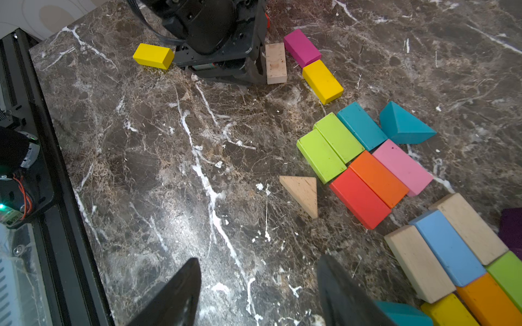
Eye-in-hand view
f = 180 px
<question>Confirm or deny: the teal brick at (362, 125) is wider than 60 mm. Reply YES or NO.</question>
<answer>NO</answer>
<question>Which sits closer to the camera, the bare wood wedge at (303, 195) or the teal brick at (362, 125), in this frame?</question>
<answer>The bare wood wedge, by the look of it.</answer>
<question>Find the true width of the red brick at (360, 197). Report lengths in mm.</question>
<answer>Maybe 32 mm.</answer>
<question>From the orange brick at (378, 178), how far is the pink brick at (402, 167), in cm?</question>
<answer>They're about 3.0 cm apart.</answer>
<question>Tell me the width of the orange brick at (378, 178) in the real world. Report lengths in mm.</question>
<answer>Around 29 mm across.</answer>
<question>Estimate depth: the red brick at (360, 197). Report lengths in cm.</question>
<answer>Approximately 20.3 cm.</answer>
